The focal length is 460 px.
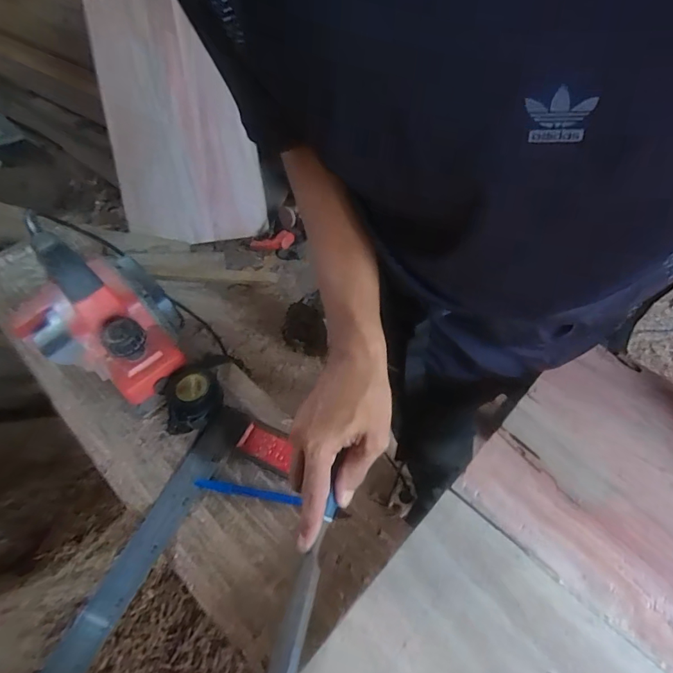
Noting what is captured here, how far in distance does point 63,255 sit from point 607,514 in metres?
0.588

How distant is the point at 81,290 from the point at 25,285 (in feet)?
0.824

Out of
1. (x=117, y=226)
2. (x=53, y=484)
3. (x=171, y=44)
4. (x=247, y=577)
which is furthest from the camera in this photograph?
(x=117, y=226)

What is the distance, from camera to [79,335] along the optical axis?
0.543 metres

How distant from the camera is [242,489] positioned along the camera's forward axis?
0.509 m

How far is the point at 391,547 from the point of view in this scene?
1.509 feet

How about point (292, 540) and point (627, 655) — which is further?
point (292, 540)

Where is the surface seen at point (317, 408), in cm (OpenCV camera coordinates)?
(-1.4, 6.2, 40.5)

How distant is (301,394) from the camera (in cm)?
151.9

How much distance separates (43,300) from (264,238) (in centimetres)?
135.6

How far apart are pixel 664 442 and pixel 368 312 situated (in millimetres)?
310

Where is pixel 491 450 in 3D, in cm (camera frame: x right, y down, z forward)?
(15.0, 10.9, 43.9)

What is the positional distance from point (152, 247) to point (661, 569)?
1889 mm

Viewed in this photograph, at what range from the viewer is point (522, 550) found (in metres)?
0.394

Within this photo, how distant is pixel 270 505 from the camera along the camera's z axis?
1.620 ft

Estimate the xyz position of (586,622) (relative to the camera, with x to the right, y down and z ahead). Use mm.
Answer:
(199, 227, 363)

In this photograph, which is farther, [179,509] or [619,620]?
[179,509]

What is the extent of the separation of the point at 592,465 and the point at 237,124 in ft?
6.282

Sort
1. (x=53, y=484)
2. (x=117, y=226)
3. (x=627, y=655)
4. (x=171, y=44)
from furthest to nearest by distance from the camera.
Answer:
(x=117, y=226), (x=171, y=44), (x=53, y=484), (x=627, y=655)

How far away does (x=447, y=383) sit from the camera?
53.5cm

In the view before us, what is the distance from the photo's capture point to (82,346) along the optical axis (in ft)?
1.810

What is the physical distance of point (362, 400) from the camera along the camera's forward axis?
0.396 m

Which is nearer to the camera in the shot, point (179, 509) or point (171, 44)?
point (179, 509)
